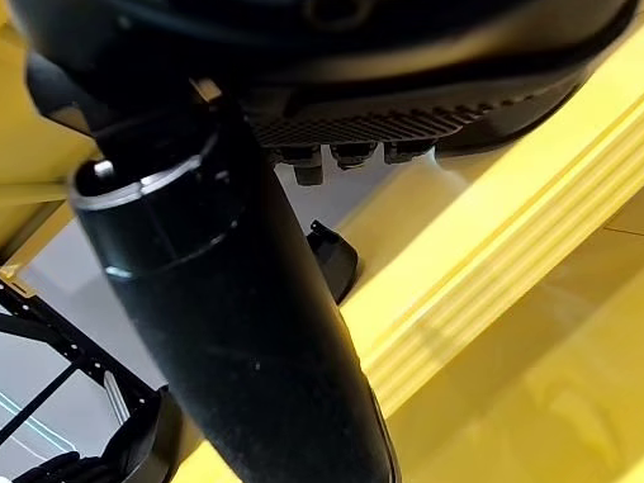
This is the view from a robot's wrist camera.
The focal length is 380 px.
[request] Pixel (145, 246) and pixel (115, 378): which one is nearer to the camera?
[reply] pixel (145, 246)
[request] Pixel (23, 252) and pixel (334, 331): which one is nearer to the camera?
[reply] pixel (334, 331)
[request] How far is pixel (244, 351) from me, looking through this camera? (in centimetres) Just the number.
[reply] 6.1
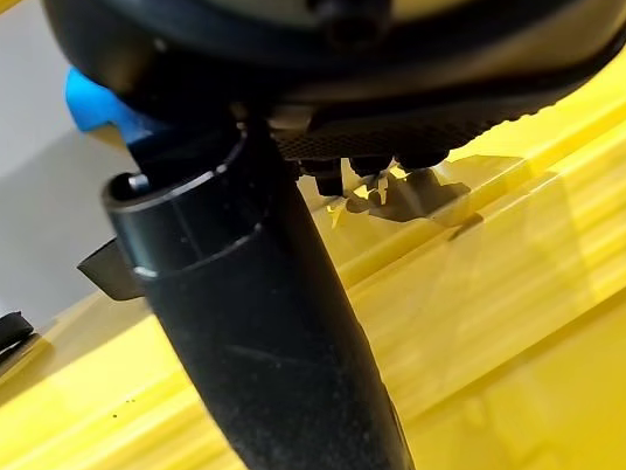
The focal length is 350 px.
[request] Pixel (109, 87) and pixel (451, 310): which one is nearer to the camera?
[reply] pixel (109, 87)
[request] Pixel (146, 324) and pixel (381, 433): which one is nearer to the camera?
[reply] pixel (381, 433)
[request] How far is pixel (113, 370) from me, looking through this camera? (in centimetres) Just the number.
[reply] 16.3
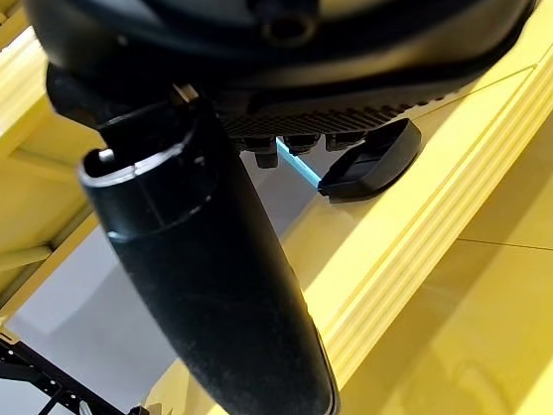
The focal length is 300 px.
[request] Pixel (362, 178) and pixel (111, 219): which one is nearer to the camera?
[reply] pixel (111, 219)
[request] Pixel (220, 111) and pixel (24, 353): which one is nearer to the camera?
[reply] pixel (220, 111)
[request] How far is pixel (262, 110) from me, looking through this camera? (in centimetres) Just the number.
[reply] 6.3
